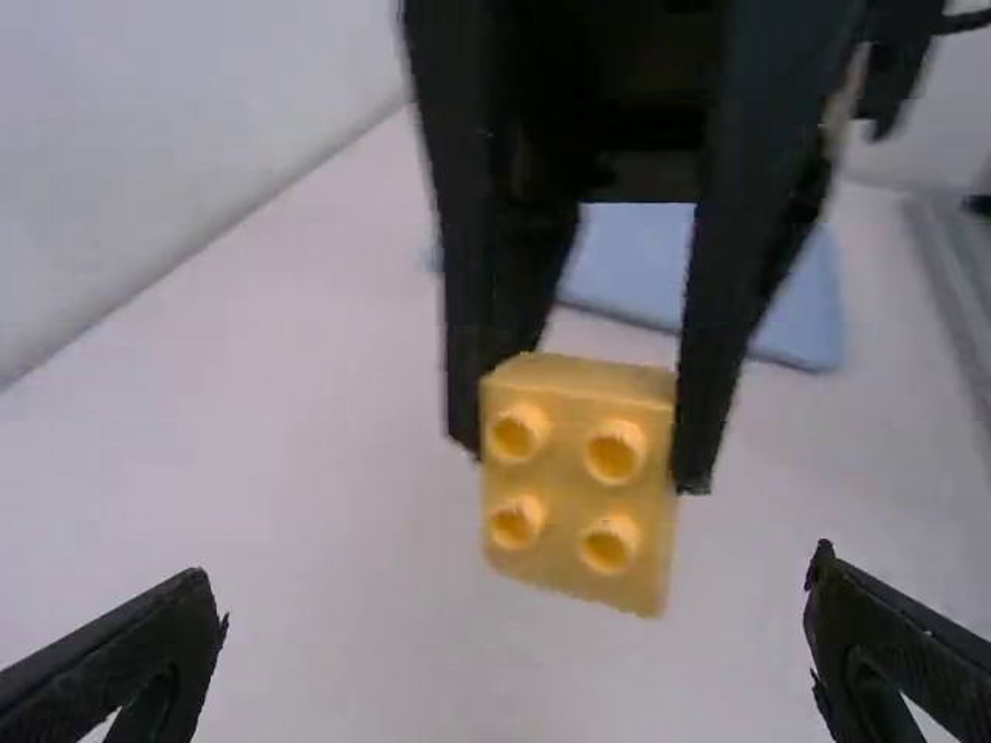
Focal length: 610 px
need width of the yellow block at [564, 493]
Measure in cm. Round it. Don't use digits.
Three centimetres.
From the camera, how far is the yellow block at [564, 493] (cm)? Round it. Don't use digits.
Nine centimetres.
